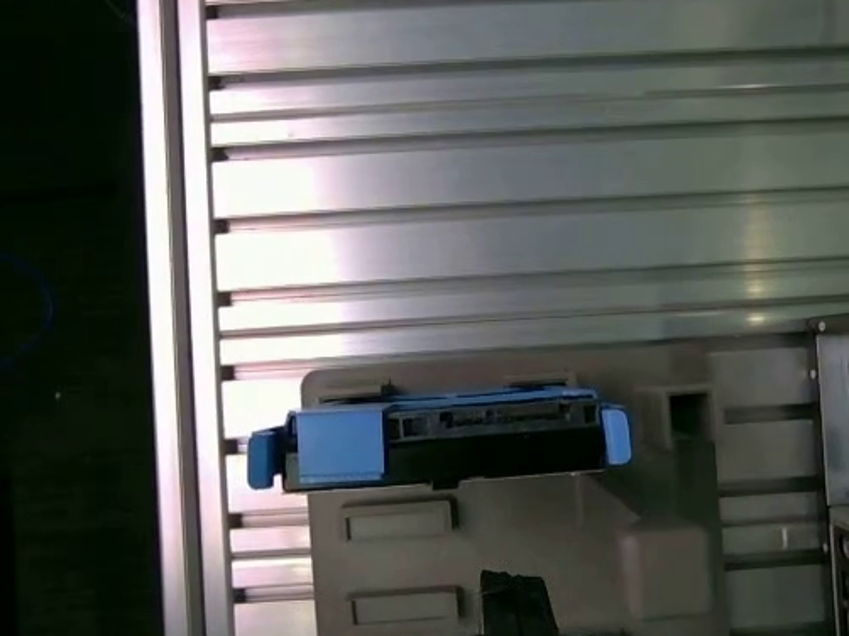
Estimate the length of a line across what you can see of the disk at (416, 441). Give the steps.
Physical span ≈ 11.4 cm
Edge pixels: (247, 455), (630, 425)
Span in the image = √((630 - 247)² + (455 - 425)²) = 384 px
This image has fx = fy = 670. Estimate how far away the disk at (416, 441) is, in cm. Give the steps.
Depth = focal length × physical span / span in the image = 670 × 11.4 / 384 = 19.9 cm
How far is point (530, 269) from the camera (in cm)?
36.5
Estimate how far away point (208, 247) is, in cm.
36.1
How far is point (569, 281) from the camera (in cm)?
36.5
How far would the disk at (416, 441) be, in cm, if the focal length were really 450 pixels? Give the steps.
Depth = focal length × physical span / span in the image = 450 × 11.4 / 384 = 13.4 cm
